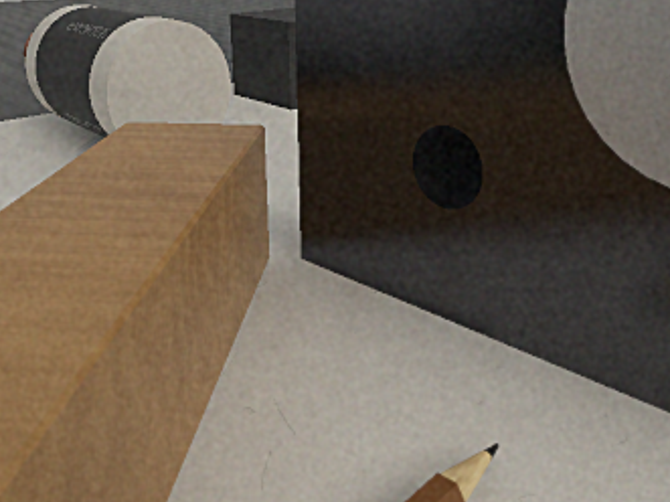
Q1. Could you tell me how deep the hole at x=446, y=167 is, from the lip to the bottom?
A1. 2 cm

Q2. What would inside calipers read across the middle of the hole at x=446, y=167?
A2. 2 cm

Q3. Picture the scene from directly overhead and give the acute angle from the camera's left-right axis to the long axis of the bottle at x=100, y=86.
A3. 49 degrees

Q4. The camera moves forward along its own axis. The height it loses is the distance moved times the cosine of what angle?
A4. 66 degrees

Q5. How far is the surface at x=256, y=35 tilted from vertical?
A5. 0 degrees

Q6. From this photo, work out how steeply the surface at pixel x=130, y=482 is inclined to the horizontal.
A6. 90 degrees

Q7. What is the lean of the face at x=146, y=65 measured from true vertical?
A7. 0 degrees

